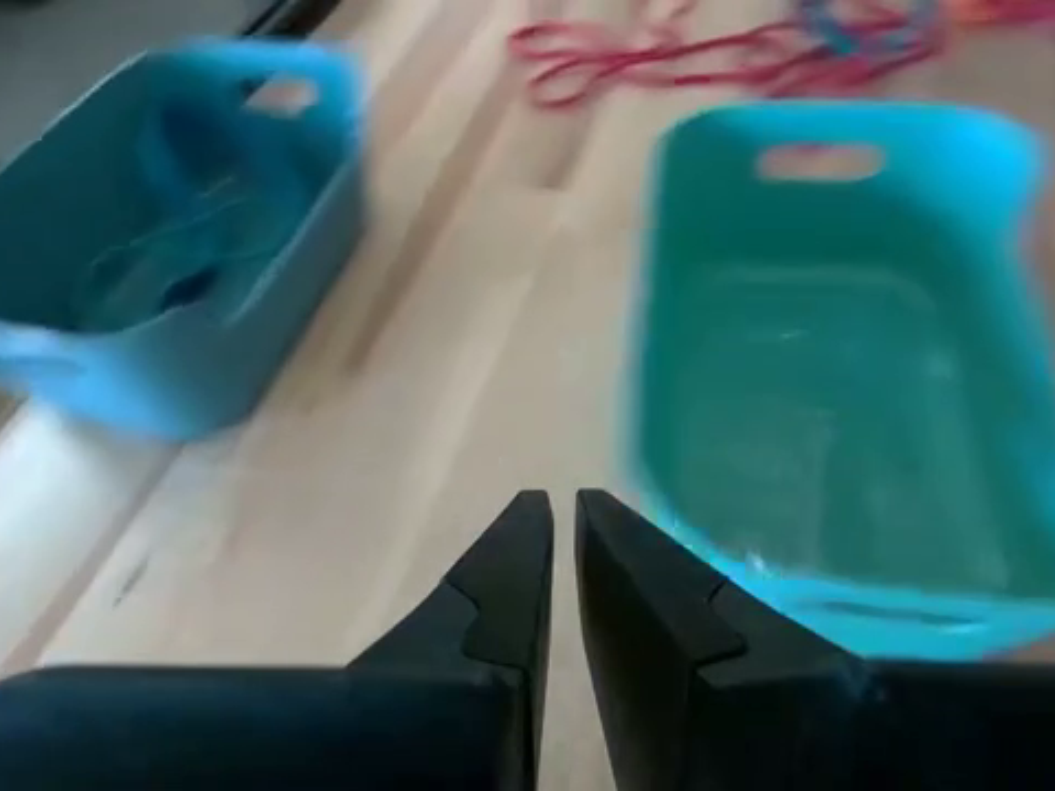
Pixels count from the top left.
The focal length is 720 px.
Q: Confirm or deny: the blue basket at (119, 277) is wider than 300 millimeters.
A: No
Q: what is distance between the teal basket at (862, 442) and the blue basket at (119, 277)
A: Around 0.267 meters, point to point.
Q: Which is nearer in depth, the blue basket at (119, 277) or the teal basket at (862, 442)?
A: That's the teal basket.
